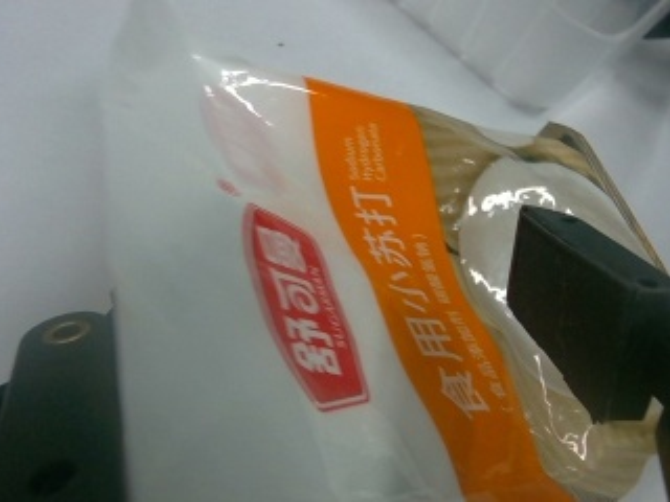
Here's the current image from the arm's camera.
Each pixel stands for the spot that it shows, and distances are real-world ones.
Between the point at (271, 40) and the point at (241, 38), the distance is 0.014 m.
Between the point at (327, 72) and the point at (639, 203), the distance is 0.176 m.
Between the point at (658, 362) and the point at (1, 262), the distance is 0.143 m.
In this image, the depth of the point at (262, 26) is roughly 0.210 m.
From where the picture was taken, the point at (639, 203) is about 0.236 m away.
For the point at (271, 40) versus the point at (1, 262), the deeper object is the point at (271, 40).
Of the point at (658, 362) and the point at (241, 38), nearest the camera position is the point at (658, 362).
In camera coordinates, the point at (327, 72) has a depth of 0.206 m.
